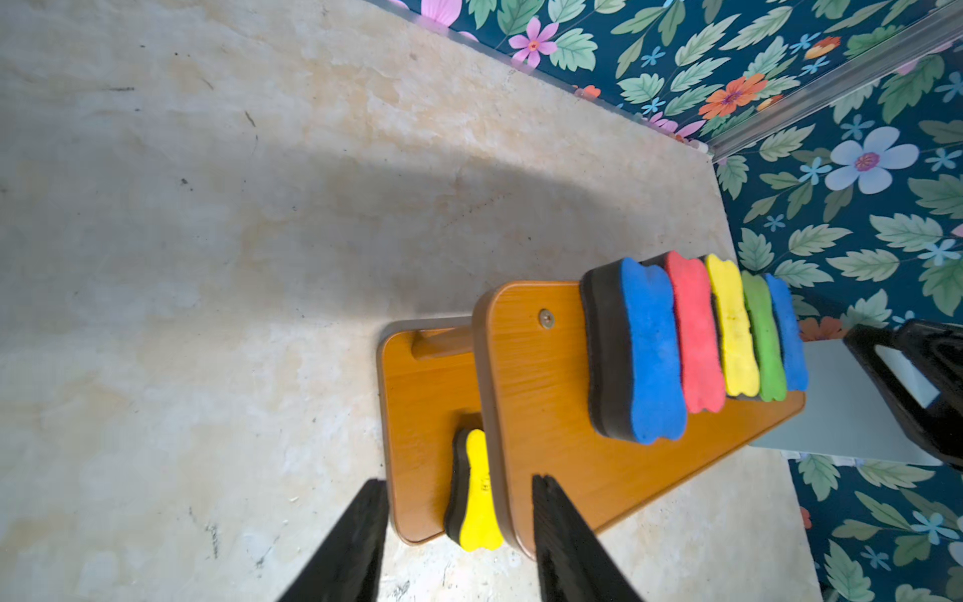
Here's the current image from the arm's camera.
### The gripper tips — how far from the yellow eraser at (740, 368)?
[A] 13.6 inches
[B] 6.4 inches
[B]

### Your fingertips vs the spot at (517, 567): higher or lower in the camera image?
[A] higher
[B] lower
[A]

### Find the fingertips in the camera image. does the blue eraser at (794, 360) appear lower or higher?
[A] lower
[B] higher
[B]

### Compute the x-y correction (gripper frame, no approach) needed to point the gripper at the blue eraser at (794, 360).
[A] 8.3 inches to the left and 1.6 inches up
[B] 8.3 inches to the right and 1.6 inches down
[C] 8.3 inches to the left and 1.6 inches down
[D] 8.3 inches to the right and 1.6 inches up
[B]

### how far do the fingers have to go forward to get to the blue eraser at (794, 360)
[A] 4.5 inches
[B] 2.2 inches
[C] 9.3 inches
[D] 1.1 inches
[A]

